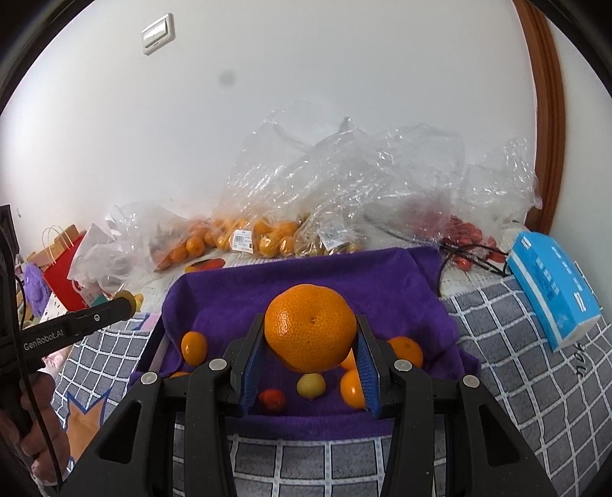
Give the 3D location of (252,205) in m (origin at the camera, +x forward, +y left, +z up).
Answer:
(0.387, 0.100, 0.095)

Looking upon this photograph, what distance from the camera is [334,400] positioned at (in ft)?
0.61

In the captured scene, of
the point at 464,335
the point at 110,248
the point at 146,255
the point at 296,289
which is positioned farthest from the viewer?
the point at 146,255

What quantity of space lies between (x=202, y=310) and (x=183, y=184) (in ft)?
0.99

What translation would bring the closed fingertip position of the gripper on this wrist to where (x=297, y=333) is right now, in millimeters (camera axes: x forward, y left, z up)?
(-34, 6, 6)

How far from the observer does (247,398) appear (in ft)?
0.22

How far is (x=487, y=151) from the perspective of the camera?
1.067 feet

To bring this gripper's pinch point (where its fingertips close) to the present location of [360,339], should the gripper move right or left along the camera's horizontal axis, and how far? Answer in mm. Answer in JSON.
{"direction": "right", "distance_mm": 21}

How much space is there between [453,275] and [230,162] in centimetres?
43.2

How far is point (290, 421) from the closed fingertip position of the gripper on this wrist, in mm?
88

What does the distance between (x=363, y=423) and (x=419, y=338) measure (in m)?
0.11

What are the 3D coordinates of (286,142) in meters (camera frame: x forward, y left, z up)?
(0.310, 0.035, 0.172)

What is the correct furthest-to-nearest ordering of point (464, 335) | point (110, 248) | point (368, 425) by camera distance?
point (110, 248) > point (464, 335) > point (368, 425)

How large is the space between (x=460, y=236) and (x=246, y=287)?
12.75 inches

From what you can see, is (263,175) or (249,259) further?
(249,259)

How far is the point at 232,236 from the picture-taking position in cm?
40.9

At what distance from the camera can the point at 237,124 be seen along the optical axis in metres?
0.37

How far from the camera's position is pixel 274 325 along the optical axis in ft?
0.33

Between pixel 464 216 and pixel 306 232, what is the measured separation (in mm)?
264

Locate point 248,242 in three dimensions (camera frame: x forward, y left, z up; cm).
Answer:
(38.8, 10.5, 3.1)

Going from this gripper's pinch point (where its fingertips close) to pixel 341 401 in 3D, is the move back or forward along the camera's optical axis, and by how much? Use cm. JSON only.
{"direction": "forward", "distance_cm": 5.2}

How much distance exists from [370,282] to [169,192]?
0.47m

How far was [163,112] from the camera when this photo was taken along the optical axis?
347 millimetres

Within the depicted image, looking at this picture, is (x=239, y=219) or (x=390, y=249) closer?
(x=390, y=249)

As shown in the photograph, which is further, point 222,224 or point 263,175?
point 222,224

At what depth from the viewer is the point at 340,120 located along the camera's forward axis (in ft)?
1.15

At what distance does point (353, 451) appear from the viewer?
5.71 inches
